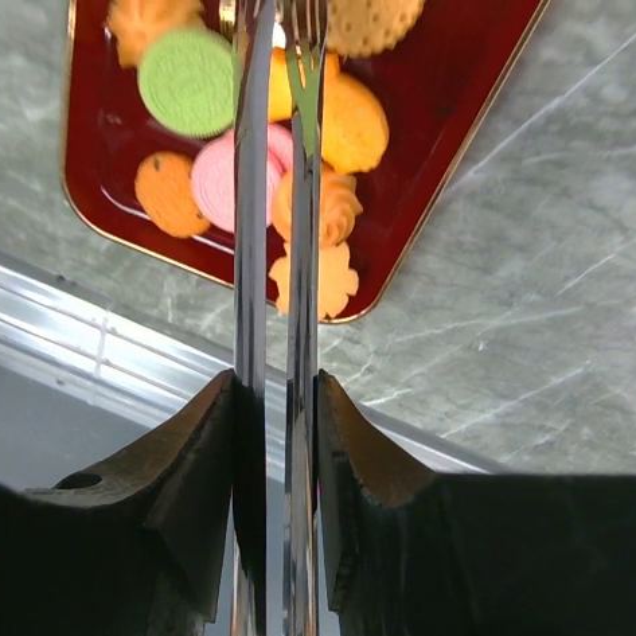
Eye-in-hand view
The tray at (439,81): which way does the orange flower cookie at (336,279) have to move to get there, right or left?
right

Toward the tray at (439,81): must the round golden cookie at (164,194) shift left or right in the frame?
right

Compared to the round golden cookie at (164,194), which way vertically is the tray at (439,81) in the image, down or up?
up

